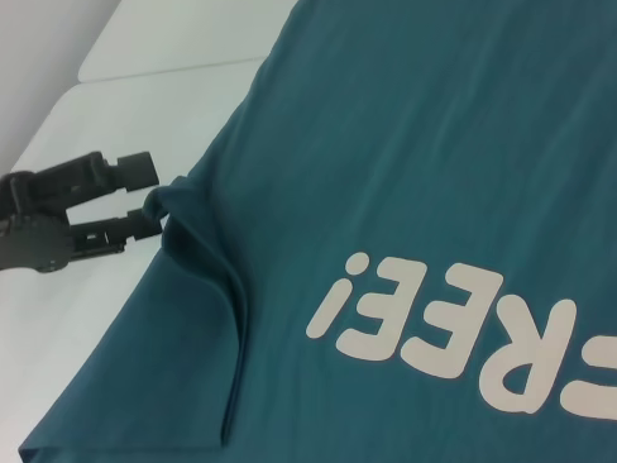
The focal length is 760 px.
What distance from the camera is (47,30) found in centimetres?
82.2

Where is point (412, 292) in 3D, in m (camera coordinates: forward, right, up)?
(0.362, 0.049, -0.029)

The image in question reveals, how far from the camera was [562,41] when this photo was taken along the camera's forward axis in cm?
39.2

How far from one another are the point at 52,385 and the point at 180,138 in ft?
0.673

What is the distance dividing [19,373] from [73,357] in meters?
0.061

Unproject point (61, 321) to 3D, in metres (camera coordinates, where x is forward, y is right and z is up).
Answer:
(0.552, -0.178, -0.065)

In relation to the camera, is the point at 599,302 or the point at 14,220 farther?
the point at 14,220

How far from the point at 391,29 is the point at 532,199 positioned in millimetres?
190

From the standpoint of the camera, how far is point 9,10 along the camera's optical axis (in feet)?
2.604

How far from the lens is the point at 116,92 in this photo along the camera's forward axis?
0.720m

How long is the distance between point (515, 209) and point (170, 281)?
0.225 meters

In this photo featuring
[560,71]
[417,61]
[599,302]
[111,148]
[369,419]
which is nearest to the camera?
[599,302]

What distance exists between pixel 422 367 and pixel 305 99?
0.235 meters

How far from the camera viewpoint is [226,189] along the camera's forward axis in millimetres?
507

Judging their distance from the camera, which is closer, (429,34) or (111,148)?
(429,34)

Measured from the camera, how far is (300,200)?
0.455 meters

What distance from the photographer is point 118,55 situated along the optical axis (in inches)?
30.35

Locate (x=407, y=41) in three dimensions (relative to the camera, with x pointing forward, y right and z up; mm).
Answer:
(474, 61, 117)

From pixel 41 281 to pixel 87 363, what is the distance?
0.148 m

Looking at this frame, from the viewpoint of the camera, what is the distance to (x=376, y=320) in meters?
0.367

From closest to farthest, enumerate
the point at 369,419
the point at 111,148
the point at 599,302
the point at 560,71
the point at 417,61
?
1. the point at 599,302
2. the point at 369,419
3. the point at 560,71
4. the point at 417,61
5. the point at 111,148

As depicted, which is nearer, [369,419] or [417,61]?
[369,419]

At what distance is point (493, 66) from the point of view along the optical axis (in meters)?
0.413
